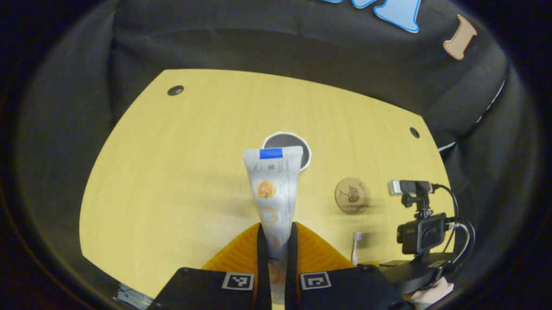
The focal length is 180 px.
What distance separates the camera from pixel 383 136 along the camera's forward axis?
1.591ft

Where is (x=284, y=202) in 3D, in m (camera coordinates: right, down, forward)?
(0.006, 0.036, 0.114)

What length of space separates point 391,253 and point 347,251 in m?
0.13

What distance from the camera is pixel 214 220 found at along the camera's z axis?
0.29 meters

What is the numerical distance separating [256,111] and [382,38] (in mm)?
537

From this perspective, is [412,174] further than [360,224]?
Yes

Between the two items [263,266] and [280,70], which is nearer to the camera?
[263,266]

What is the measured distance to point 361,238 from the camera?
0.988 ft

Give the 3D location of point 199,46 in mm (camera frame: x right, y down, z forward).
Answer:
(-303, -480, 506)

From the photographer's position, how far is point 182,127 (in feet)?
1.32

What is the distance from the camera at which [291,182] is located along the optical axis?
0.369ft

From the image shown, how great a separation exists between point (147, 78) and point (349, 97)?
3.127 ft

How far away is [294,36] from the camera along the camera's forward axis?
0.46 metres

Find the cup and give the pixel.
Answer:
(305,151)

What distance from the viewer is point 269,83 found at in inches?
22.06

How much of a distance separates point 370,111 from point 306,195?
452 mm

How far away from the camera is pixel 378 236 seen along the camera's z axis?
30.4 centimetres

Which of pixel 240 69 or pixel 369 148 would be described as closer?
pixel 369 148
